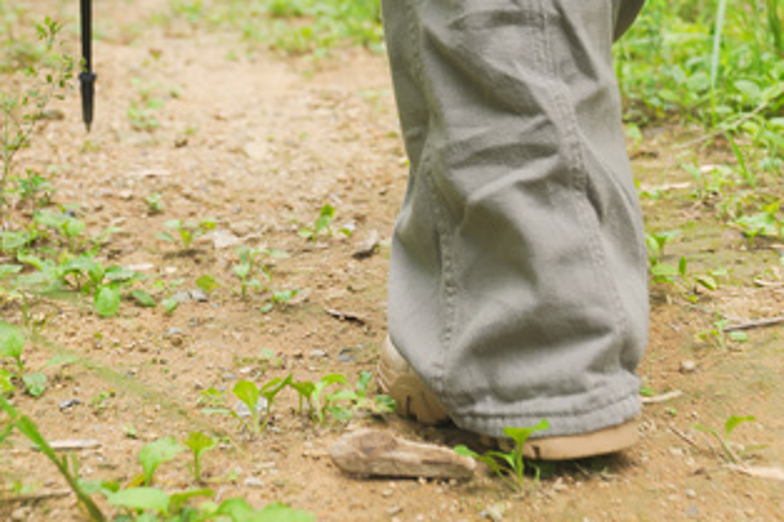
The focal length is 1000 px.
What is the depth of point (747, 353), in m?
1.043
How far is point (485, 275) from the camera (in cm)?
85.3
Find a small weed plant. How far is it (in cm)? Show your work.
Pixel: (508, 458)
Edges: (488, 468), (548, 428)
Size in pixels = √((548 − 488)² + (468 − 428)²) = 72 px
Actual size ≈ 6.2 cm
Distance from the camera = focal length × actual size ÷ size in pixels = 1000 × 6.2 ÷ 72 = 86.1 cm
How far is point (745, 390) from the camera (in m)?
0.978
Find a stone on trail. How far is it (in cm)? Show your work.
Pixel: (398, 458)
Edges: (330, 448), (475, 468)
Size in pixels = √((475 − 330)² + (468 − 448)²) = 146 px
Actual size ≈ 12.6 cm
Distance from the camera = focal length × actual size ÷ size in pixels = 1000 × 12.6 ÷ 146 = 86.3 cm
